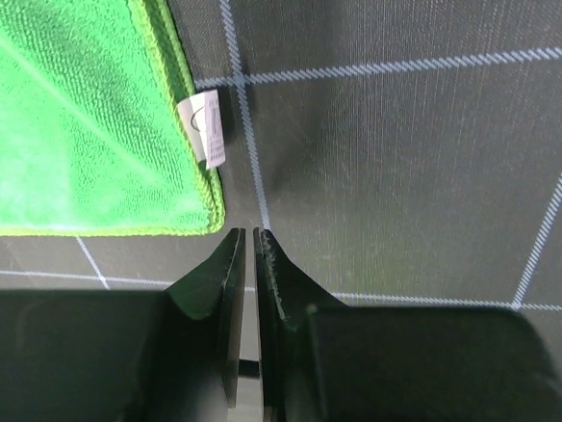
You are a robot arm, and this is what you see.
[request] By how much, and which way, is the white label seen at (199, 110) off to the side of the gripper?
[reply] 16 mm left
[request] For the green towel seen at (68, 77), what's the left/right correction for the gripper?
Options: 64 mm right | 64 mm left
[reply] 64 mm left
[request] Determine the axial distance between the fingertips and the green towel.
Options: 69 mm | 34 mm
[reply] 34 mm
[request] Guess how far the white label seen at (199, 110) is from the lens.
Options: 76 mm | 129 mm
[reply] 129 mm
